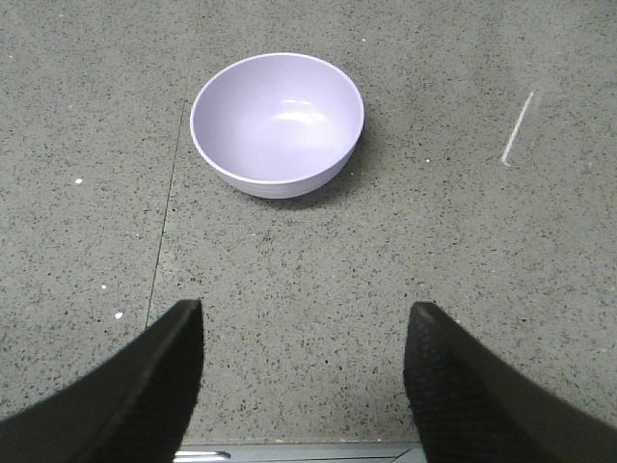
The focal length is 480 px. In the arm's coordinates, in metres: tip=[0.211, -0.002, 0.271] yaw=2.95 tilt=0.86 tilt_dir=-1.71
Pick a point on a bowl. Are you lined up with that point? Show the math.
Bowl: at (277, 120)
Going straight down, the gripper lands at: (321, 416)
Offset right in the picture ≈ -0.037 m
Offset up in the picture ≈ 0.239 m
Picture right, in the arm's axes = (cos(yaw), sin(yaw)) = (cos(2.95), sin(2.95)) = (-0.982, 0.190)
Picture up, in the arm's axes = (-sin(yaw), cos(yaw)) = (-0.190, -0.982)
Move = offset right * picture right + offset up * picture up = -0.037 * (-0.982, 0.190) + 0.239 * (-0.190, -0.982) = (-0.009, -0.242) m
Target = tip + move = (0.211, -0.002) + (-0.009, -0.242) = (0.202, -0.244) m
Length of the move = sqrt((-0.009)^2 + (-0.242)^2) = 0.242 m
Lined up (within 0.02 m)? 0.242 >= 0.02, so no
